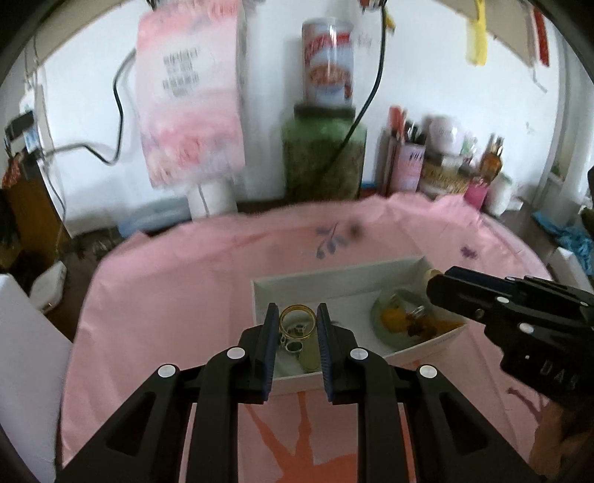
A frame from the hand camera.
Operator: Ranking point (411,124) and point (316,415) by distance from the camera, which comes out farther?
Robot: Point (411,124).
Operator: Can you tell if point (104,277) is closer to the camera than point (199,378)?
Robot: No.
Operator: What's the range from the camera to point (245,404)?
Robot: Roughly 15.7 centimetres.
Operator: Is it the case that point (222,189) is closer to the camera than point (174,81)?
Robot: No.
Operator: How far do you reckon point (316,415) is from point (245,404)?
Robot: Roughly 5.9 centimetres.
